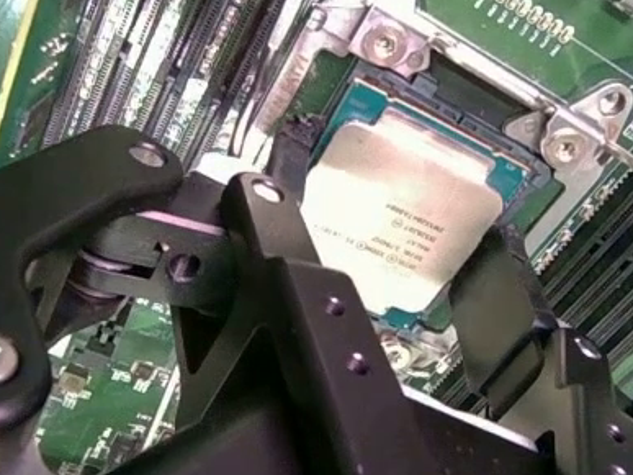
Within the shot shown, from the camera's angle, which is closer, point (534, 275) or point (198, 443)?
point (198, 443)

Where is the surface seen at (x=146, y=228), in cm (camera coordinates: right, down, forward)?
(-2.6, -0.1, 10.1)

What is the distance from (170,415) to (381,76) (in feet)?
0.397

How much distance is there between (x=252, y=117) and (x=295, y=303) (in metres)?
0.069

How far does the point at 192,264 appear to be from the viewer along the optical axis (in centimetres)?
10.8

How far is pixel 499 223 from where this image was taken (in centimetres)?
15.0

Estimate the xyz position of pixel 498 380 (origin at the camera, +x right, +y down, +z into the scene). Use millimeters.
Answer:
(35, 28, 123)

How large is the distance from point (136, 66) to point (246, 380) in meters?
0.076

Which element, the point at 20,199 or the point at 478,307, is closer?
the point at 20,199

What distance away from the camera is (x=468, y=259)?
0.501ft

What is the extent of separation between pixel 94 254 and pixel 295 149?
0.048 metres

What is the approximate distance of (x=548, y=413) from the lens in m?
0.100

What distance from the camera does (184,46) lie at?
0.436 ft

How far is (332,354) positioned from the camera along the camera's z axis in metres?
0.077

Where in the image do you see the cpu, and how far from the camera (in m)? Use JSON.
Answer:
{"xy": [399, 203], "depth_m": 0.144}

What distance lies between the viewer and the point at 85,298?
0.105 m

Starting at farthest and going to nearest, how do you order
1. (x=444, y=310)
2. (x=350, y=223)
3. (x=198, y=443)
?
(x=444, y=310) > (x=350, y=223) > (x=198, y=443)

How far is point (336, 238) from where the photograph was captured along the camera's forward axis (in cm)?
14.9
